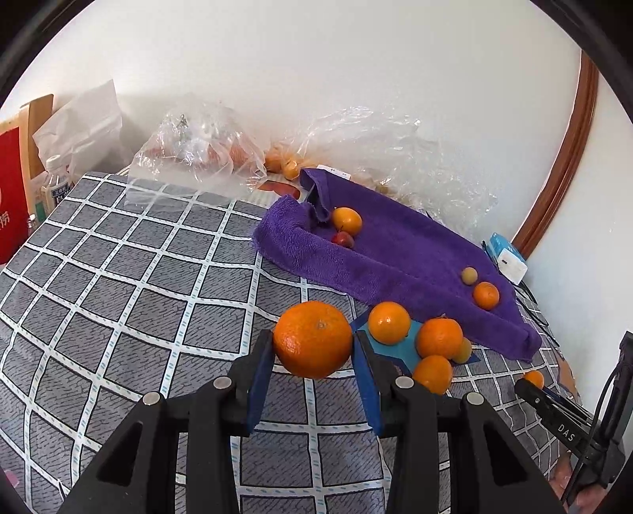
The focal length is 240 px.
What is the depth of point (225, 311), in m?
0.155
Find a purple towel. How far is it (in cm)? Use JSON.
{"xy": [407, 259], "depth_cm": 29.5}
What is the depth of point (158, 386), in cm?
10.4
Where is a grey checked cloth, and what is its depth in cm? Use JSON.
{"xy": [122, 302], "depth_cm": 12.8}
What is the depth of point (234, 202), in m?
0.249
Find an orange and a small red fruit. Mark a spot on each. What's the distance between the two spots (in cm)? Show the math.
Orange: pixel (313, 332), depth ≈ 10.6 cm
Small red fruit: pixel (341, 236), depth ≈ 24.2 cm
Gap across the image ≈ 7.0 cm
Depth gap = 24.2 − 10.6 = 13.6 cm
Total distance = √(gap across the image² + depth gap²) = √(7.0² + 13.6²) = 15.3 cm
